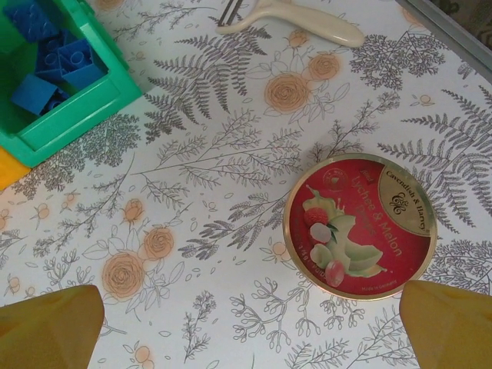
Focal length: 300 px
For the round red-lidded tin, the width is 97 mm.
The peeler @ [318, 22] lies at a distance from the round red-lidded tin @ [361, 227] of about 184 mm.
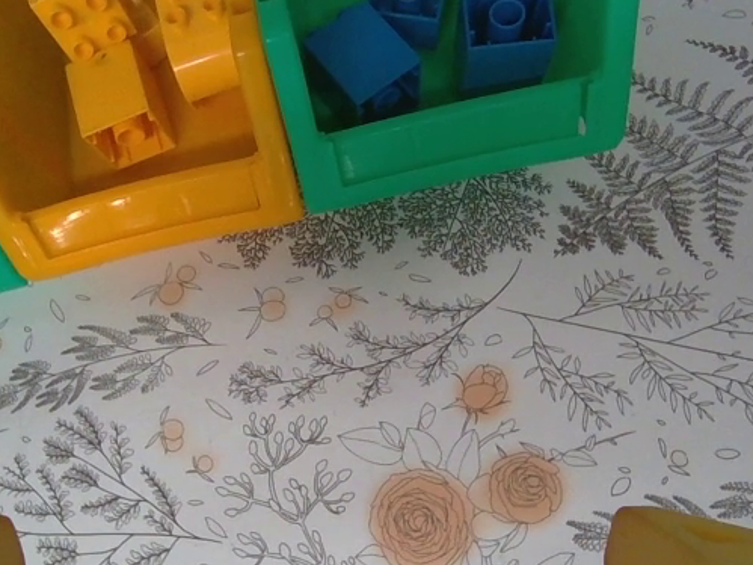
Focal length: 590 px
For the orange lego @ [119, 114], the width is 36 mm.
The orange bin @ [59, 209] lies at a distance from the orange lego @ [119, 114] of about 50 mm.
